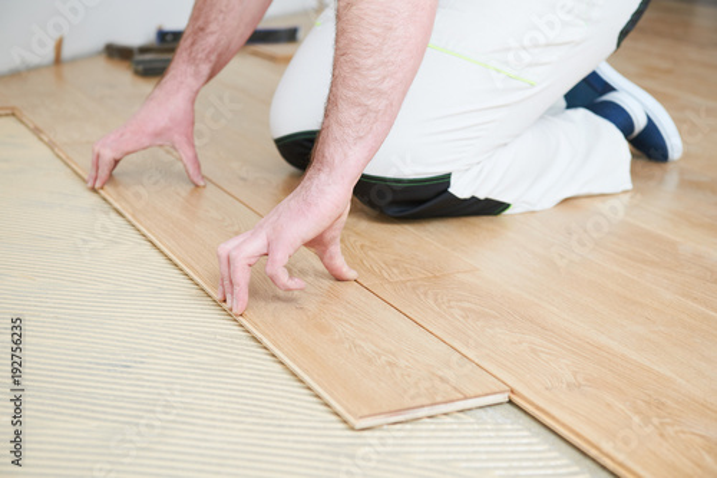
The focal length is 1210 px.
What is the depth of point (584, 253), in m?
1.72
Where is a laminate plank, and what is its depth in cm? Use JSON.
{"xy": [306, 322], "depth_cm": 146.3}
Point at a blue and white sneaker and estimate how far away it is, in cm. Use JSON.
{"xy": [656, 114], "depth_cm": 209.7}
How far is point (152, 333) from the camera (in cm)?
142.7
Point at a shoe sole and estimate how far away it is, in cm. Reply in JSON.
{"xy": [648, 108], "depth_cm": 208.7}
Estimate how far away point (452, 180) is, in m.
1.78
